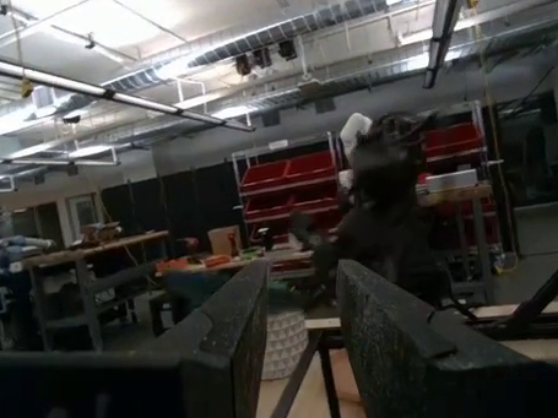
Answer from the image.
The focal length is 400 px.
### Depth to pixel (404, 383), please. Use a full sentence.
Pixel (404, 383) lies at roughly 0.07 m from the camera.

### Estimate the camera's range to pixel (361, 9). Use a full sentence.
Relative to the camera, pixel (361, 9) sits at a depth of 3.57 m.

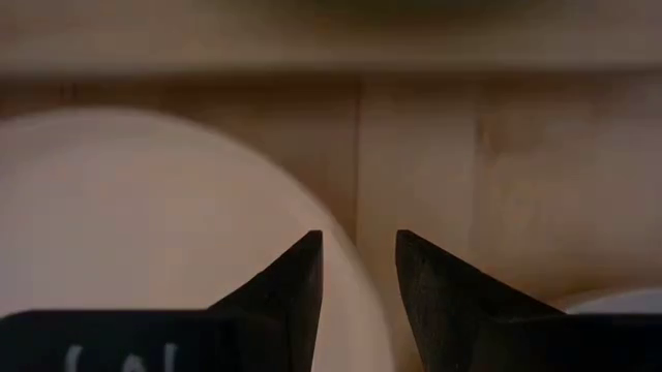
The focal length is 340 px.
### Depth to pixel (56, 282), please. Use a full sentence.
Pixel (56, 282) lies at roughly 0.12 m from the camera.

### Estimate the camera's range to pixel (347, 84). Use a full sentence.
Relative to the camera, pixel (347, 84) sits at a depth of 0.12 m.

